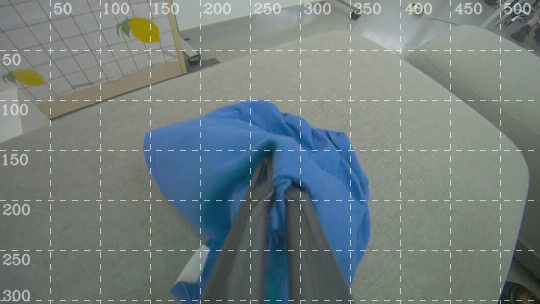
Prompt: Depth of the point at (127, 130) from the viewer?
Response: approx. 23.4 centimeters

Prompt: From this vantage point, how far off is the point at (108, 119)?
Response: approx. 24.3 centimeters

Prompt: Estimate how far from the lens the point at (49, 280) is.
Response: approx. 14.3 centimeters

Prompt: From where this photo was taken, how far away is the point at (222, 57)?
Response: approx. 93.7 centimeters

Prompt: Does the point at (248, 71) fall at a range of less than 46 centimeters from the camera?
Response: yes

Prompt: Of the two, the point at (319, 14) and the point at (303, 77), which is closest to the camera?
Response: the point at (303, 77)

